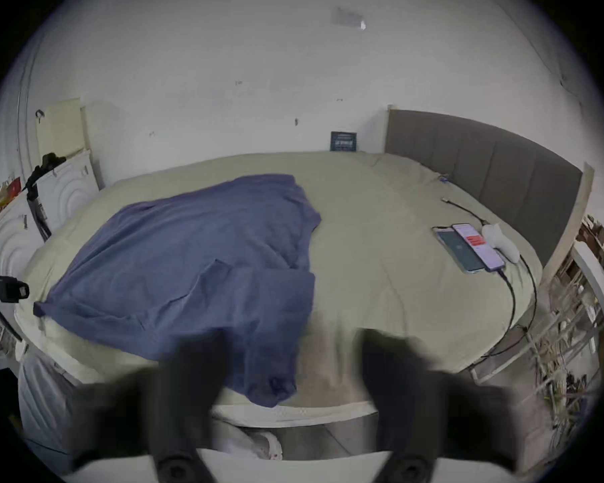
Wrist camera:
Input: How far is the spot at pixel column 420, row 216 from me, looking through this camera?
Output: 16.2 inches
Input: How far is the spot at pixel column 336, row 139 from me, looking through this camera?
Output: 43.8 inches
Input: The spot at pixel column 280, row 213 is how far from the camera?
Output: 15.5 inches
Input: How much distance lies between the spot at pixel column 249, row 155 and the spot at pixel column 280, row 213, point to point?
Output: 31.7 inches
